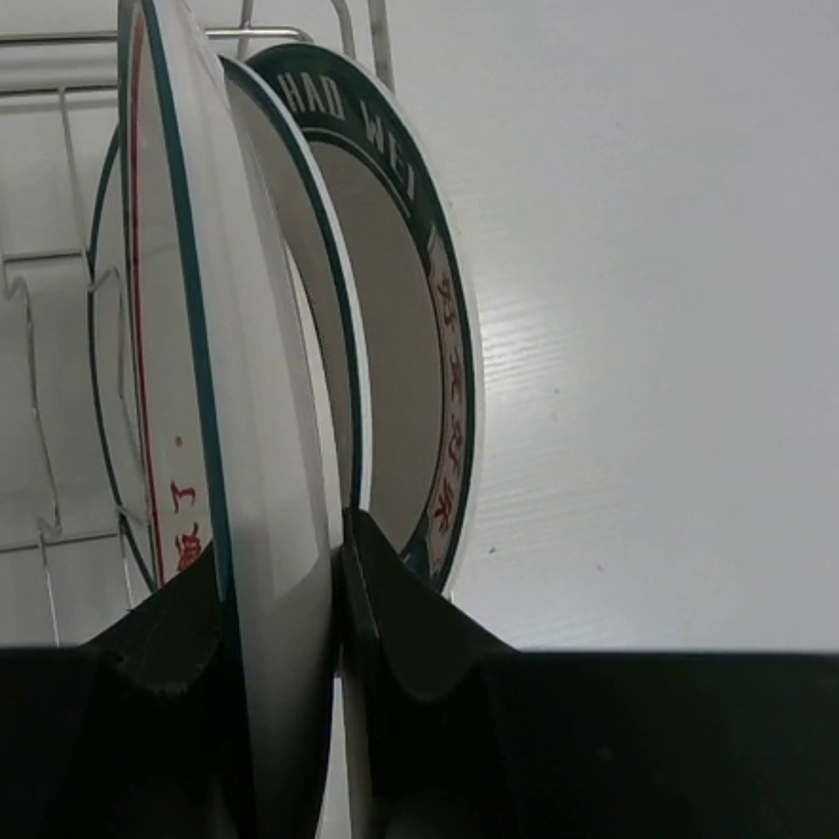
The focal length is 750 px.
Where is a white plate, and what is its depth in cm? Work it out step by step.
Position in the image: (416, 297)
Endpoints: (326, 50), (459, 543)
Apparent size = √((459 - 326)² + (543 - 50)²) = 511 px
Actual size ≈ 12.2 cm
Depth = focal length × actual size / apparent size = 750 × 12.2 / 511 = 17.9 cm
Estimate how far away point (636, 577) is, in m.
0.353
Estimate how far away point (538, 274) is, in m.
0.338
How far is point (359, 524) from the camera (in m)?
0.129
